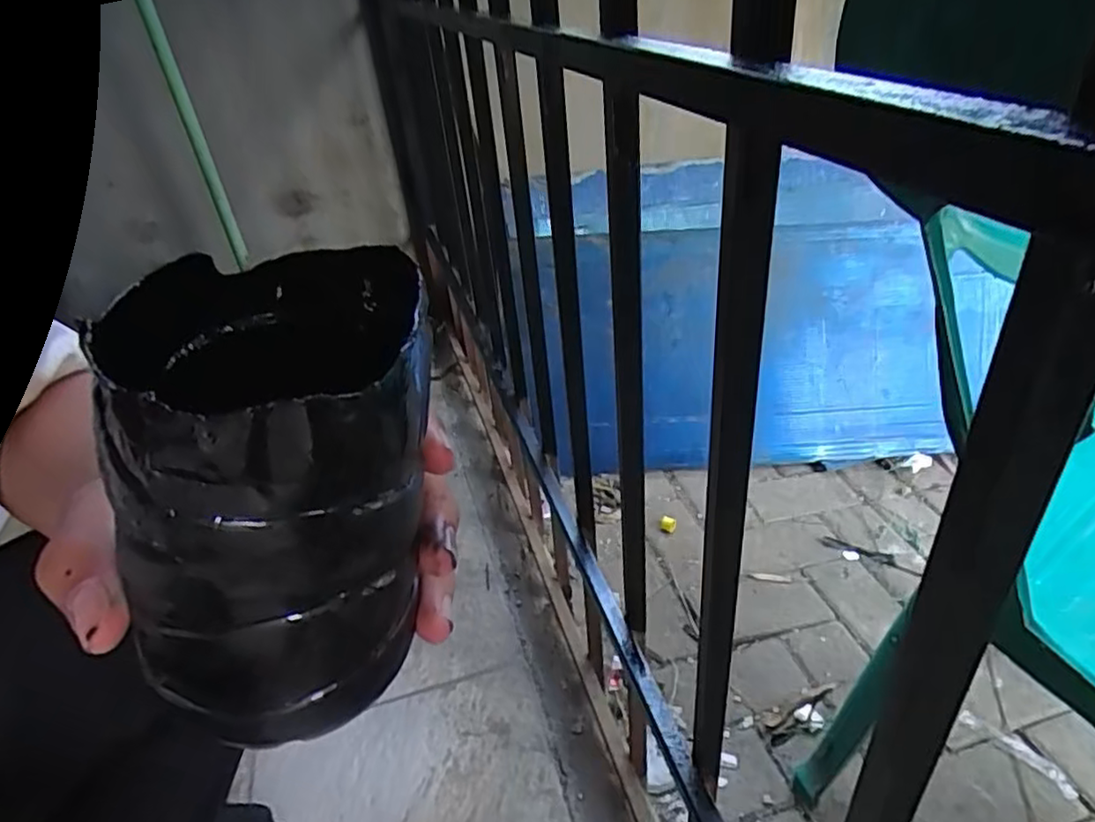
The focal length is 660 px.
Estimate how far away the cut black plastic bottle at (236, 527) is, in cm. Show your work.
Edge pixels: (258, 263), (255, 748)
Actual span ≈ 14.3 cm
Apparent span = √((258 - 255)² + (748 - 263)²) = 485 px
Depth = focal length × actual span / apparent span = 660 × 14.3 / 485 = 19.5 cm
